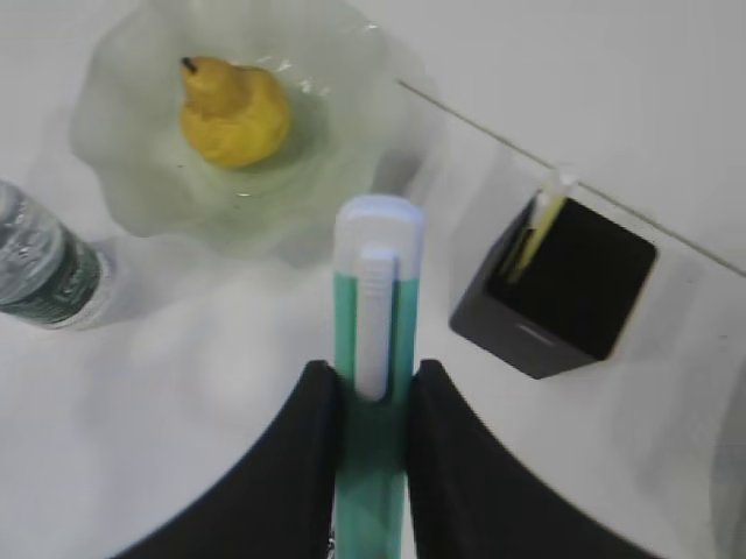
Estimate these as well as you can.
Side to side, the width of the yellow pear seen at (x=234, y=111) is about 2.8 inches.
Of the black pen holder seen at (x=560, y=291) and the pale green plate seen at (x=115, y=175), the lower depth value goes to the black pen holder.
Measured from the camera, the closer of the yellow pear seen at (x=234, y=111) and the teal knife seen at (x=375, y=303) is the teal knife.
